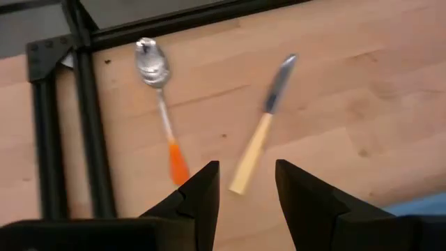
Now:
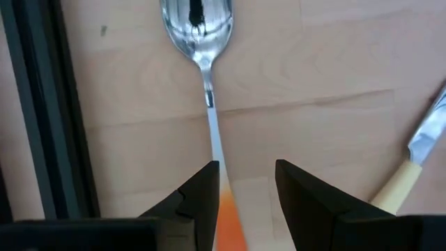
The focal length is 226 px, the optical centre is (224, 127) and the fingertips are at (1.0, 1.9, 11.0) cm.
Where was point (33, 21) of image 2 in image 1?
[85, 80]
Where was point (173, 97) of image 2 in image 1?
[144, 104]
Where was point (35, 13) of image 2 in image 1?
[86, 77]
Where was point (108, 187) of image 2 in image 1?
[117, 149]
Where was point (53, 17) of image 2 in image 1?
[92, 78]
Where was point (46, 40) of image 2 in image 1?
[89, 86]
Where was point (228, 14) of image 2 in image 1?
[163, 60]
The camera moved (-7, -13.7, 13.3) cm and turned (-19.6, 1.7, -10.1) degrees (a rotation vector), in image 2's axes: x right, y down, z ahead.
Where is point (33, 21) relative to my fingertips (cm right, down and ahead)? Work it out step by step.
Match in image 1: (85, 80)
Lens distortion: small
With the camera's turn undone = (85, 80) rotated by (19.6, -1.7, 10.1) degrees = (71, -44)
Disparity in y = -44 − 21 = -65 px
Pixels from centre = -44 − 127 = -171 px
Depth = (focal length × move down − pixels from centre × move ahead) ÷ disparity = (226 × (-13.7) − (-171) × 13.3) ÷ (-65) = (-3096.2 − (-2274.3)) ÷ (-65) = -821.9 ÷ (-65) = 12.6 cm
Right of the camera ≈ -10.8 cm
Down from the camera ≈ -6.0 cm
From the fingertips = (right, down, depth) − fingertips = (-10.8, -6.0, 12.6) − (1.0, 1.9, 11.0) = (-11.8, -7.9, 1.6) cm
Would the fingertips close on that exact spot? no
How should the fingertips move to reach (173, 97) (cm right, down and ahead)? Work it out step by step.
Match in image 1: (144, 104)
Lens distortion: small
With the camera's turn undone = (144, 104) rotated by (19.6, -1.7, 10.1) degrees = (140, 2)
Disparity in y = 2 − 97 = -95 px
Pixels from centre = 2 − 127 = -125 px
Depth = (focal length × move down − pixels from centre × move ahead) ÷ disparity = (226 × (-13.7) − (-125) × 13.3) ÷ (-95) = (-3096.2 − (-1662.5)) ÷ (-95) = -1433.7 ÷ (-95) = 15.1 cm
Right of the camera = (x − centre x) × depth ÷ focal length = (173 − 224) × 15.1 ÷ 226 = -3.4 cm
Down from the camera = (y − centre y) × depth ÷ focal length = (97 − 127) × 15.1 ÷ 226 = -2.0 cm
From the fingertips = (right, down, depth) − fingertips = (-3.4, -2.0, 15.1) − (1.0, 1.9, 11.0) = (-4.4, -3.9, 4.1) cm
Would the fingertips close on that exact spot? no
